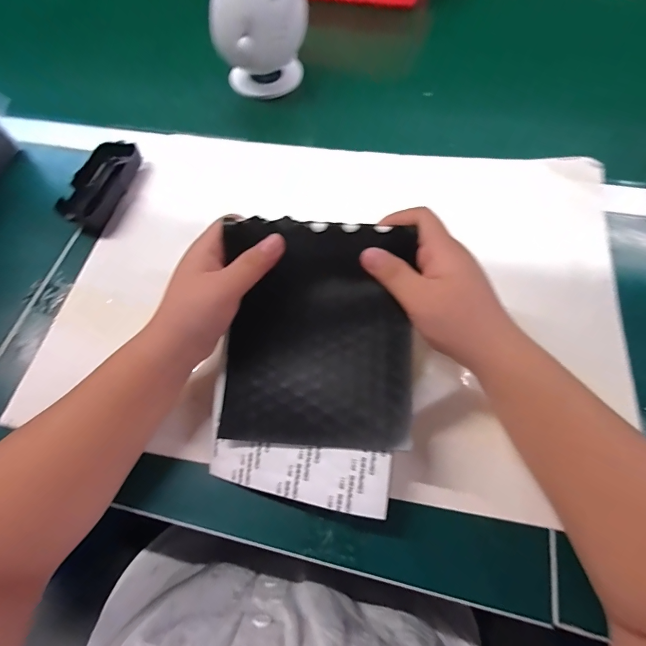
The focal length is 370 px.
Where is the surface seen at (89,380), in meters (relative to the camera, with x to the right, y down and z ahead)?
(-0.160, 0.039, 0.253)

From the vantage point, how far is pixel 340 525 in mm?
258

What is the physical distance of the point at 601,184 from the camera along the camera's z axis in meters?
0.363

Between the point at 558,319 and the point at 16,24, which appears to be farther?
the point at 16,24

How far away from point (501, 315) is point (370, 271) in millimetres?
87

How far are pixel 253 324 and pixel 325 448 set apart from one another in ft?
0.327

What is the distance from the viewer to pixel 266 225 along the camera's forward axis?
0.253 m

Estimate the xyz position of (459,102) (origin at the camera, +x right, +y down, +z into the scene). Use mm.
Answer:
(258, -416, 694)

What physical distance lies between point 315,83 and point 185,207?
1.126 ft

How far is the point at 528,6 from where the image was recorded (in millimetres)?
604

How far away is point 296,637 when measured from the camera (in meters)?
0.241

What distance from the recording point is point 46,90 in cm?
82.4

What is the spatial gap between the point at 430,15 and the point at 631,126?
40.6 cm

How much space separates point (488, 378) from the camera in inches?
9.39

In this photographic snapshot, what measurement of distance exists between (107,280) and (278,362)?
0.722ft

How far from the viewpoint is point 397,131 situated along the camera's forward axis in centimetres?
70.1

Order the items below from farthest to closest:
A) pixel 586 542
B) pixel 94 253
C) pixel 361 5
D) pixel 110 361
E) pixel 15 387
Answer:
pixel 361 5
pixel 94 253
pixel 15 387
pixel 110 361
pixel 586 542

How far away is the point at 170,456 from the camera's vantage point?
11.21 inches

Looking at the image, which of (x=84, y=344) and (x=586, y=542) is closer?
(x=586, y=542)

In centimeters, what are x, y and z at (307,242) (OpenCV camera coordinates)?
(-1.1, -5.5, 25.4)

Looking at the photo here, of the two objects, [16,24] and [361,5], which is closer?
[361,5]

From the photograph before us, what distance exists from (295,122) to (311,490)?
0.596m

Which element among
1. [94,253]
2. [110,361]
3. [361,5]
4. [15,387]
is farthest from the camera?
[361,5]
